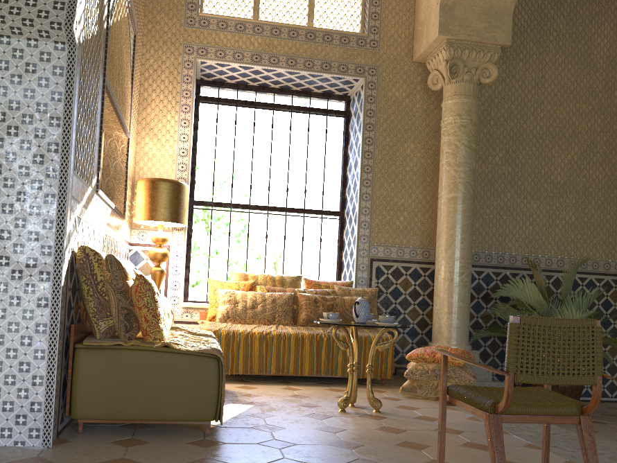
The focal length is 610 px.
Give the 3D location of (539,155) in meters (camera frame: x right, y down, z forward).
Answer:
(4.08, -1.33, 11.05)

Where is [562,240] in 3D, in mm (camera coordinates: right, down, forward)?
(4514, 174, 10991)

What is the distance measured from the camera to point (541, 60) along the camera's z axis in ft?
36.8

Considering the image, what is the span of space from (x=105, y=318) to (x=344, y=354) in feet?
14.0

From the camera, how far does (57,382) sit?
15.7 feet

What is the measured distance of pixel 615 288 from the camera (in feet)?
36.4

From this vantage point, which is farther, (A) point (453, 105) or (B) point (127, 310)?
(A) point (453, 105)

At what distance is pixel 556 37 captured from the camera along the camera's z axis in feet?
37.1

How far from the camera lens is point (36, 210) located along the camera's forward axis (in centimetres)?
467

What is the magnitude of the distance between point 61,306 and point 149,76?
612cm

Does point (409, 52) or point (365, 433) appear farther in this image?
point (409, 52)

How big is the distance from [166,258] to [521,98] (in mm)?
6799

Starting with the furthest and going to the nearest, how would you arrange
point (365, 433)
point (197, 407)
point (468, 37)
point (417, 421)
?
1. point (468, 37)
2. point (417, 421)
3. point (365, 433)
4. point (197, 407)

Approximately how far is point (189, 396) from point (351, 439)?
149cm

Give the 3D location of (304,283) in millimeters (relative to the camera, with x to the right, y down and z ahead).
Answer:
(-63, 857, 9979)

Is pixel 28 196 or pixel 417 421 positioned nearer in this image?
pixel 28 196

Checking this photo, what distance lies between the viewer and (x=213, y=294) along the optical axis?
30.5 feet

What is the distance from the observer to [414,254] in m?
10.5

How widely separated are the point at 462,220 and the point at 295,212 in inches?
118

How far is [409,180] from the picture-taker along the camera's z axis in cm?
1056

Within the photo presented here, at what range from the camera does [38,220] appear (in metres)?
4.66

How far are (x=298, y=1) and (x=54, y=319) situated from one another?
7929 millimetres

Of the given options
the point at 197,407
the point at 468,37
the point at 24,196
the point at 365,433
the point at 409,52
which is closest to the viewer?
the point at 24,196
